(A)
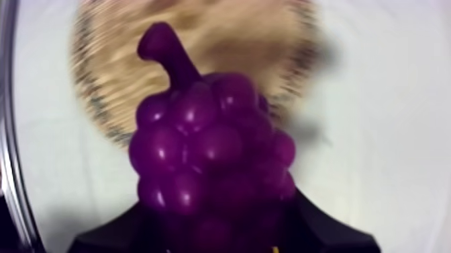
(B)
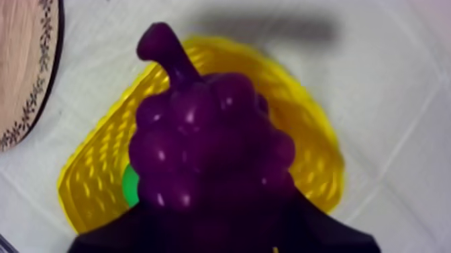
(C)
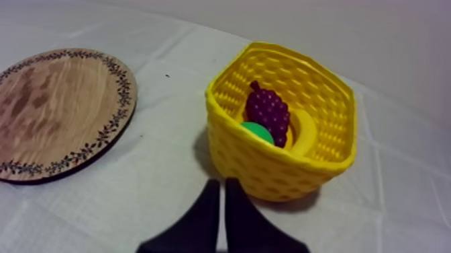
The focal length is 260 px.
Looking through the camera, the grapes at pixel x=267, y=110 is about 359 millimetres away.
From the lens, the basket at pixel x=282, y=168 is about 243 millimetres away.
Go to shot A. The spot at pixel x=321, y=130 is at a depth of 296 millimetres.
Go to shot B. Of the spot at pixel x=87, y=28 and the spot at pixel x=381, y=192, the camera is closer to the spot at pixel x=87, y=28.
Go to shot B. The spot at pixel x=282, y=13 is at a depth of 248 millimetres.
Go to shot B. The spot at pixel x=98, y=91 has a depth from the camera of 256 millimetres.
